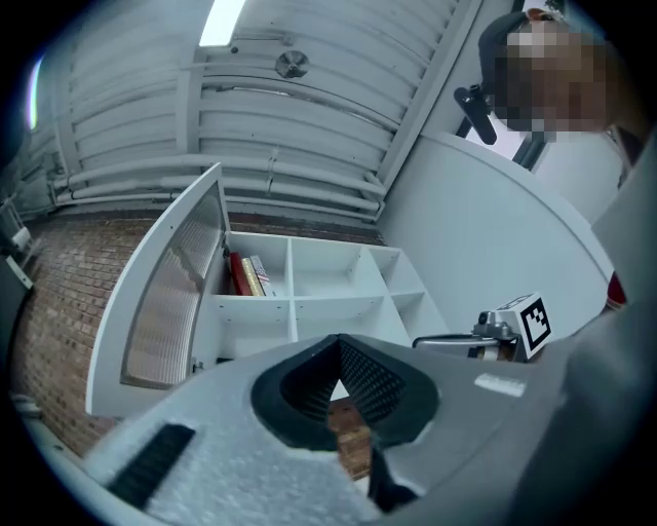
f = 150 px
- Is pixel 383,238 nearer the camera than pixel 384,188, or is it the reverse?
= pixel 384,188
- Does pixel 323,221 sit beyond the 80cm mark from the camera?
= Yes
- Depth order question: does pixel 428,168 come after pixel 282,279 going away from the camera?
= Yes
